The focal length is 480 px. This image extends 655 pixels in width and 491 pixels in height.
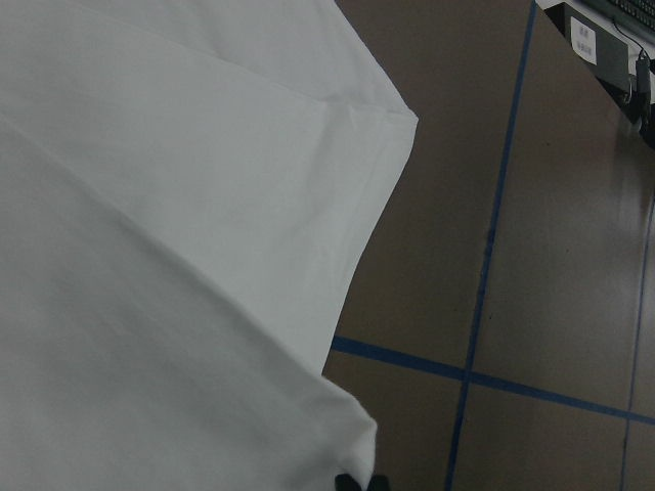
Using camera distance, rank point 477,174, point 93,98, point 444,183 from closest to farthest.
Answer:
point 93,98
point 444,183
point 477,174

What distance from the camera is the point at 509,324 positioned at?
0.467 m

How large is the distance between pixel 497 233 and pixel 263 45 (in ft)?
0.929

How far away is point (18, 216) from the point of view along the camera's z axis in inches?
7.85

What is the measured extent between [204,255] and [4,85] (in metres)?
0.119

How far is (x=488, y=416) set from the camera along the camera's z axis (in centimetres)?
44.1

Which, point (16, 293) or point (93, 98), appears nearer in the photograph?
point (16, 293)

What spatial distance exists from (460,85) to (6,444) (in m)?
0.406

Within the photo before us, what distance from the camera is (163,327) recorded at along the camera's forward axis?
0.713 feet

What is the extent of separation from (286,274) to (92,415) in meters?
0.131

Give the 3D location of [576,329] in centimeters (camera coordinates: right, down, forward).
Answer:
(29.3, 9.6, 56.0)

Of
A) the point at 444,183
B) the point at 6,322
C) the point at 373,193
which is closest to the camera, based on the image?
the point at 6,322

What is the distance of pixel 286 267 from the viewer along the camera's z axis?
29.8 cm

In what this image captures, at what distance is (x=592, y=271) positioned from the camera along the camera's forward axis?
0.592 metres

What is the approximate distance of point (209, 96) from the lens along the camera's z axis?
0.268m

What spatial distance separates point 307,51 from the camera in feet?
1.031

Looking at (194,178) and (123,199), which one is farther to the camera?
(194,178)

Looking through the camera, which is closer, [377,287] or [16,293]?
[16,293]

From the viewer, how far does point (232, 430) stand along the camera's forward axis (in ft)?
0.696

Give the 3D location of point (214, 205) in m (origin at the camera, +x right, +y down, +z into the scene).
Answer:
(-0.064, -0.024, 0.269)

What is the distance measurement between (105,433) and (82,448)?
0.41 inches

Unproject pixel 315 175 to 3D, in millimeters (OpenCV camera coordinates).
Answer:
(-8, -48, 315)

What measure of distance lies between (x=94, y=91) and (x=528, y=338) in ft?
1.458
